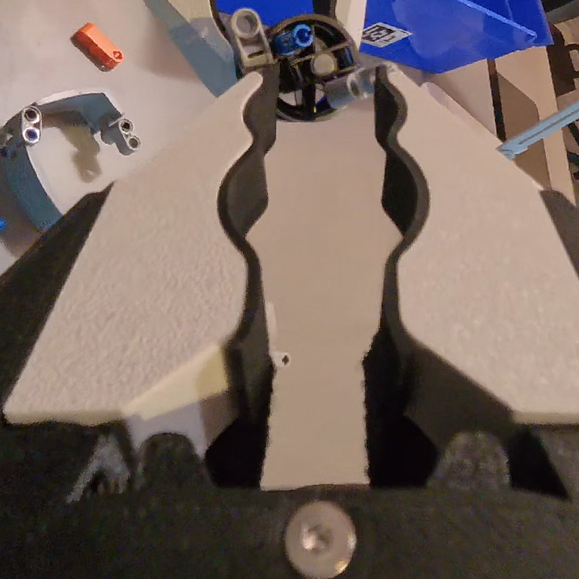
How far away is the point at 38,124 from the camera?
0.228 metres

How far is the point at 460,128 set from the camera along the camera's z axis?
0.103 metres

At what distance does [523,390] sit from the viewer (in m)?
0.069

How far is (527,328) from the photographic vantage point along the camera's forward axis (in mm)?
74

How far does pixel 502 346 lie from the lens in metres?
0.073

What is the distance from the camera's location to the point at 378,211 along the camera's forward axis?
1.338 ft
